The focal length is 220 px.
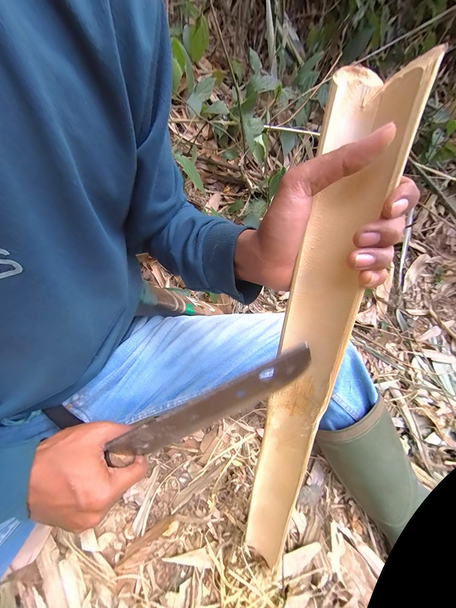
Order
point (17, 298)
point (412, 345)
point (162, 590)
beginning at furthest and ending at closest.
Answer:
1. point (412, 345)
2. point (162, 590)
3. point (17, 298)

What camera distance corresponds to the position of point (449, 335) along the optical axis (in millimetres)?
727

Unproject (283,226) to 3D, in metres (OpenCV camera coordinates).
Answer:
(0.043, -0.060, 0.170)

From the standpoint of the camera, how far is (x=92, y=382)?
30.6 centimetres

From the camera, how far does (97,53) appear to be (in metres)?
0.147

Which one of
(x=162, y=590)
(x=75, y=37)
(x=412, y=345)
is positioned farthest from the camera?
(x=412, y=345)

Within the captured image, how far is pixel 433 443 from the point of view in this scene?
1.748 feet

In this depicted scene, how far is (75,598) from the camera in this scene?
296mm

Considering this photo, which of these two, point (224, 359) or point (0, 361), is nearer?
point (0, 361)

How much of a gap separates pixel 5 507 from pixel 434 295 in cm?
108.0

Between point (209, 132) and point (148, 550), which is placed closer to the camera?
point (148, 550)

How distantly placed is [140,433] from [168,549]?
0.264 m

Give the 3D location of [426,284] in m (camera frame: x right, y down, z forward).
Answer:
(0.685, -0.068, 0.767)

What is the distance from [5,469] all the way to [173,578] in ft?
0.958

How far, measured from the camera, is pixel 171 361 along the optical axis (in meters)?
0.359

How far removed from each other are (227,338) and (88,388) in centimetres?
20.9

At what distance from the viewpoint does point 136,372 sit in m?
0.349

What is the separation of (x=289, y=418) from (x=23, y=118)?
34.0 cm

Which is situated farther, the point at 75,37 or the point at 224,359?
the point at 224,359

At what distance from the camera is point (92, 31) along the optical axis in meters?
0.141

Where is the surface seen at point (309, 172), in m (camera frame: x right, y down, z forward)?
(0.058, -0.092, 0.156)

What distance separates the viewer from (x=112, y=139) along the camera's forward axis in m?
0.185

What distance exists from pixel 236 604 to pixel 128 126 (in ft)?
1.959
